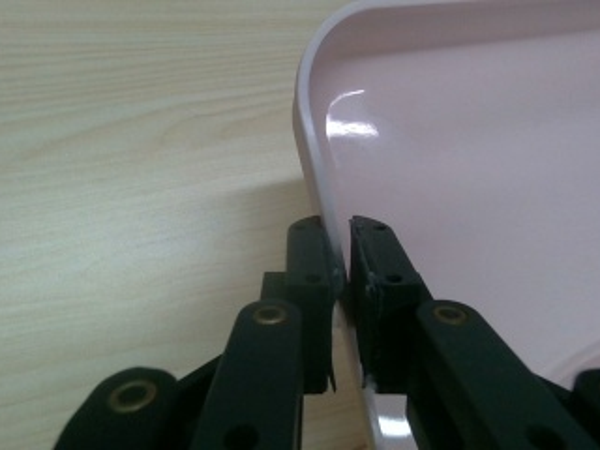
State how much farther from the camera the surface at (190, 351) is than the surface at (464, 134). 1.3 inches.
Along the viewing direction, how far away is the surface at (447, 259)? 7.0 inches.
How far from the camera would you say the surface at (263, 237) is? 9.0 inches.
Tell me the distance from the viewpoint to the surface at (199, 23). 9.3 inches.
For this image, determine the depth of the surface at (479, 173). 7.2 inches.
